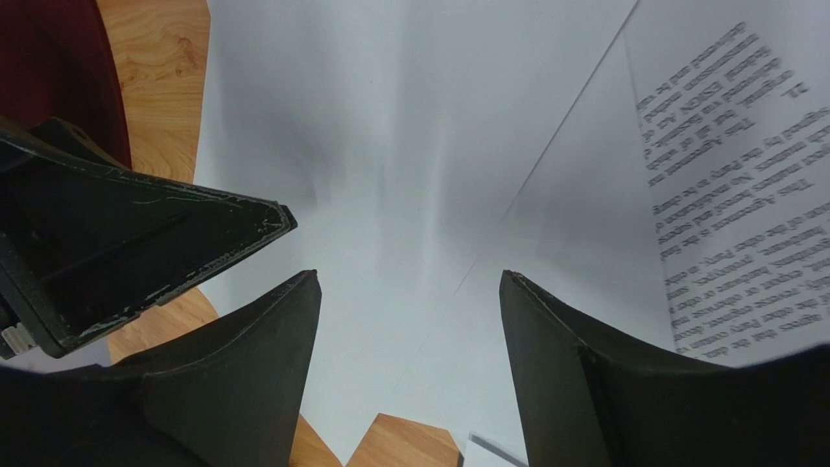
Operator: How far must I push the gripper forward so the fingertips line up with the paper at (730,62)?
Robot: 27 mm
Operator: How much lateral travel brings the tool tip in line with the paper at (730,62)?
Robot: 89 mm right
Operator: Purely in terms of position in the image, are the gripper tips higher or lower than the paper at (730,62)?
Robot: lower
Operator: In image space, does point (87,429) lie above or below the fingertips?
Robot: below
